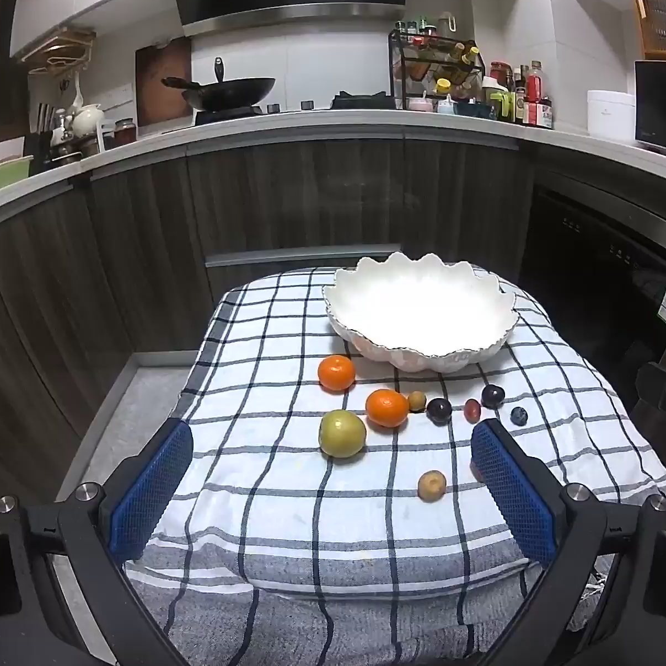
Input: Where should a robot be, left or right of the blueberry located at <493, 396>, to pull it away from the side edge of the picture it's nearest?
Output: left
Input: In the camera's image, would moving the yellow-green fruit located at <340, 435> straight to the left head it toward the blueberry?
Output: no
